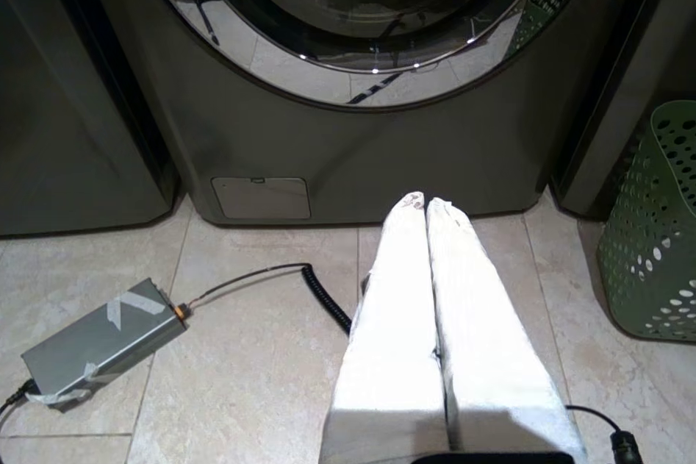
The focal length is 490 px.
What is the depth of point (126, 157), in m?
0.798
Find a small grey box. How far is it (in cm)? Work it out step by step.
Position in the image: (78, 359)
Edge pixels: (83, 317), (118, 375)
Apparent span = √((118 - 83)² + (375 - 317)²) = 68 px
Physical span ≈ 10.9 cm
Distance = focal length × physical span / apparent span = 490 × 10.9 / 68 = 78.5 cm
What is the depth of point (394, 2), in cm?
59.7
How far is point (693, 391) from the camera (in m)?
0.759
